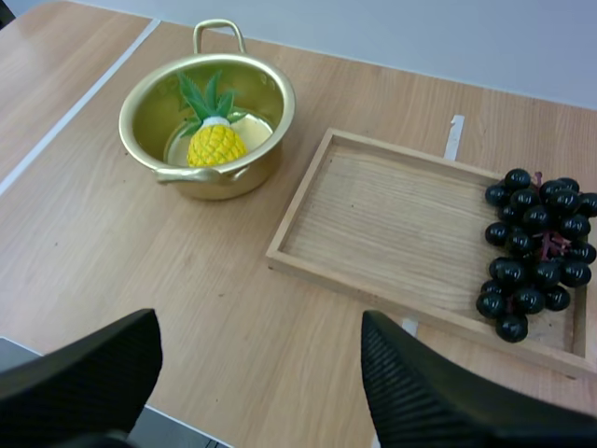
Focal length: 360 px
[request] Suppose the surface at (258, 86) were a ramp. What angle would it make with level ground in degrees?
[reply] 83 degrees
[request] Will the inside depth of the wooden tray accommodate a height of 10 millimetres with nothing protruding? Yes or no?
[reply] yes
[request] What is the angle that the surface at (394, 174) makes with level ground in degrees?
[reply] 0 degrees
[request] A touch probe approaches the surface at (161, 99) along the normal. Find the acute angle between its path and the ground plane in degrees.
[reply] 8 degrees
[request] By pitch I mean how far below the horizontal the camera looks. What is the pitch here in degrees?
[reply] 60 degrees
